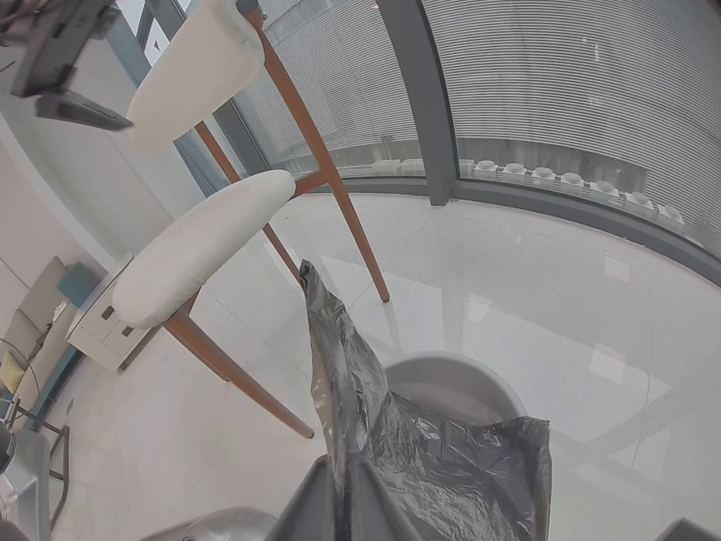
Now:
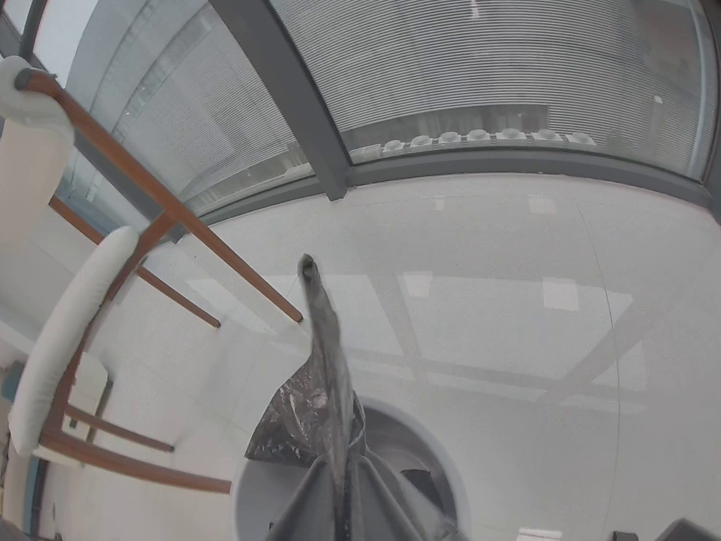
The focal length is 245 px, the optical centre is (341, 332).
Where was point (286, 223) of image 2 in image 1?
[383, 213]
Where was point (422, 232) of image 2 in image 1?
[509, 257]
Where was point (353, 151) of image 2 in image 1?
[459, 161]
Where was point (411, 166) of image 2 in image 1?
[511, 196]
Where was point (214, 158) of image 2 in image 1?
[327, 135]
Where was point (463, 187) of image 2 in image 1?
[553, 229]
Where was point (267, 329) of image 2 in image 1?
[350, 299]
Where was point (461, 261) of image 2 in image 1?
[537, 291]
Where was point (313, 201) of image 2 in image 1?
[412, 201]
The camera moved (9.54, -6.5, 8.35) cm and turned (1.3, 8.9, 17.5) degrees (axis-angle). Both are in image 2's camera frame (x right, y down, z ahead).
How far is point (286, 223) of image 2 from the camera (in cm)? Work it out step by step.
Match in image 1: (383, 213)
Lens distortion: too large to triangulate
Depth by eye ~ 98.0 cm
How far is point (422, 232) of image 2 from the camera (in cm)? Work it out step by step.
Match in image 1: (509, 257)
Lens distortion: too large to triangulate
Depth by eye ~ 62.6 cm
